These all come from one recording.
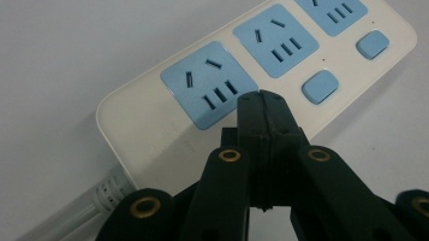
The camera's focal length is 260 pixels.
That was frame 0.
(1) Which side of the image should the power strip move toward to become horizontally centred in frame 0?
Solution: Left.
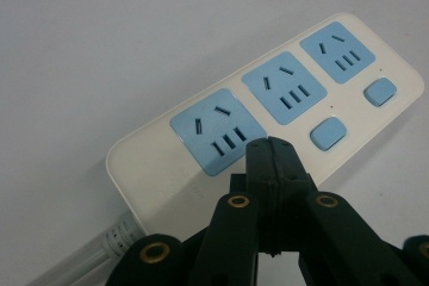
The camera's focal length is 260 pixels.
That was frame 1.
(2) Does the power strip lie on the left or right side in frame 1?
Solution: Right.
